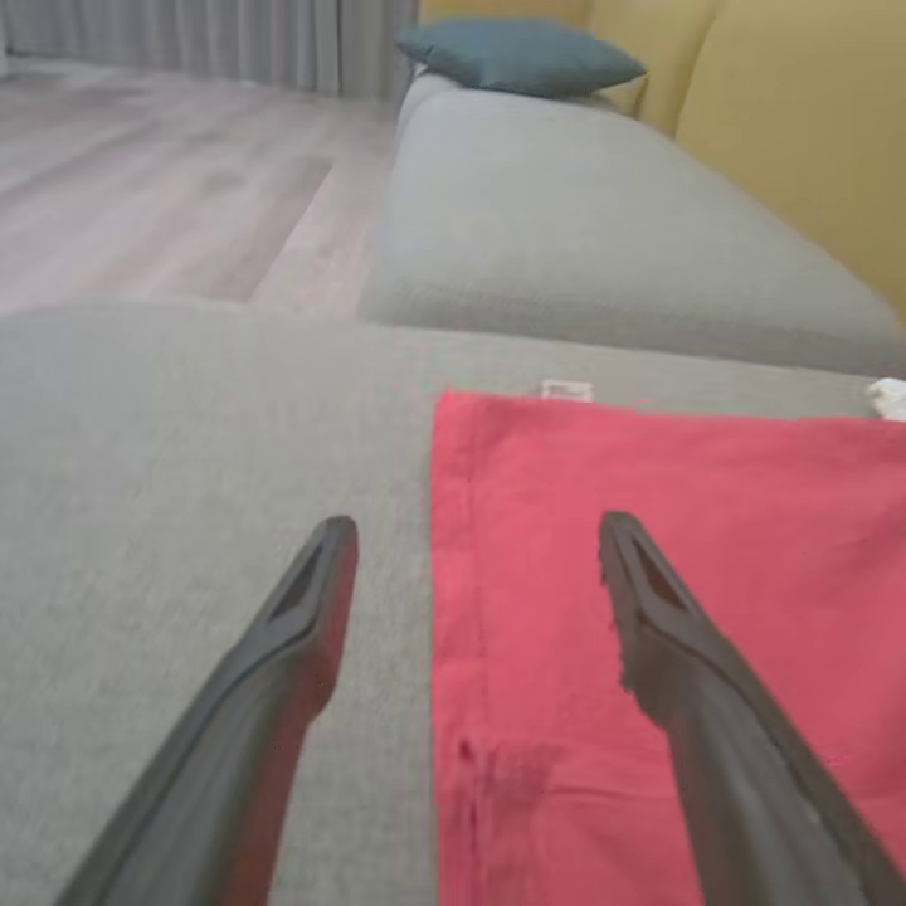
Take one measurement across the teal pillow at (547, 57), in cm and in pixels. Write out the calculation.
Real span ≈ 63.3 cm
Endpoints: (398, 39), (644, 70)
Span in the image = √((644 - 398)² + (70 - 39)²) = 248 px
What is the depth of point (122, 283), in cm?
118.5
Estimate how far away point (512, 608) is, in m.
0.20
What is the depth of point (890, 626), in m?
0.21
